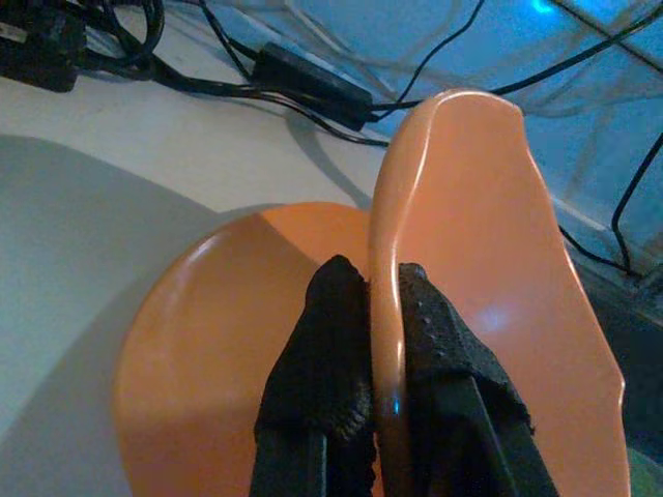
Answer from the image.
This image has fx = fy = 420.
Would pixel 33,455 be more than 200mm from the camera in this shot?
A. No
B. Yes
A
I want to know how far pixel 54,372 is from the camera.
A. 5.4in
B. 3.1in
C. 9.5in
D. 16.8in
A
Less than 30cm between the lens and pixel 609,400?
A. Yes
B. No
A
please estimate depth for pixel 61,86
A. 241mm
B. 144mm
A
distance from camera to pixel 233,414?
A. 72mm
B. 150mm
B
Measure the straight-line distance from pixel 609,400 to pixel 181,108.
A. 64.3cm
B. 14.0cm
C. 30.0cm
C
